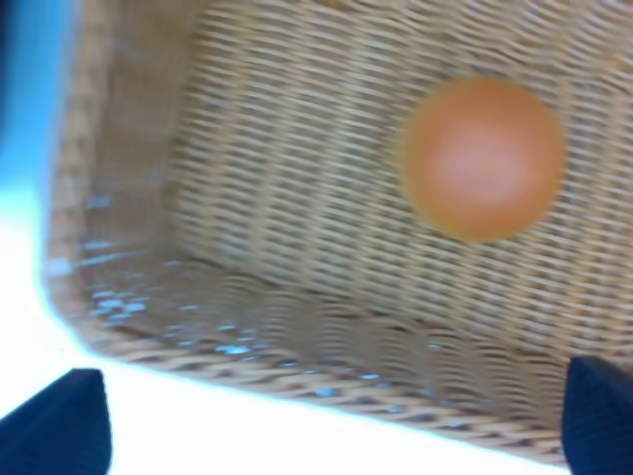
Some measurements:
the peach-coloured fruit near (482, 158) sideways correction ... Right by 6.0 cm
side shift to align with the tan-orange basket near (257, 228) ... Left by 3.0 cm
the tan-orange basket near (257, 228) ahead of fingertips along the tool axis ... 15.4 cm
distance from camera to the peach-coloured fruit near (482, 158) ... 23.2 cm
